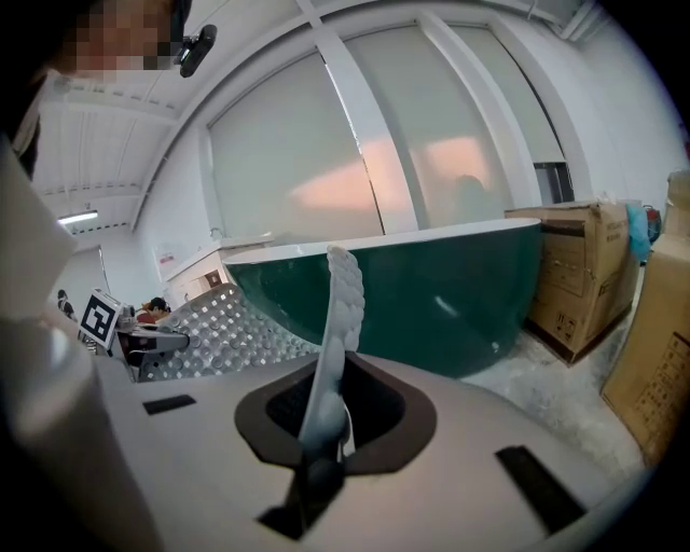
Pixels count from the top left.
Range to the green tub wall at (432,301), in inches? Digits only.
14.1
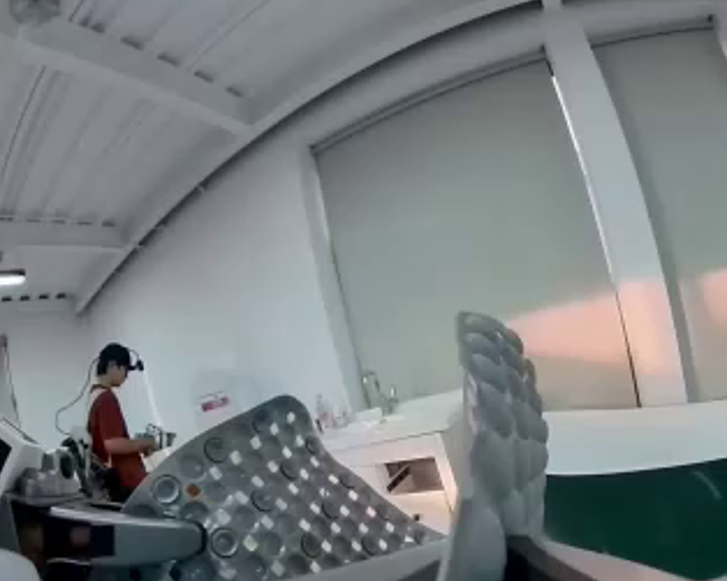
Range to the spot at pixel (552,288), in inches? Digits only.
63.5
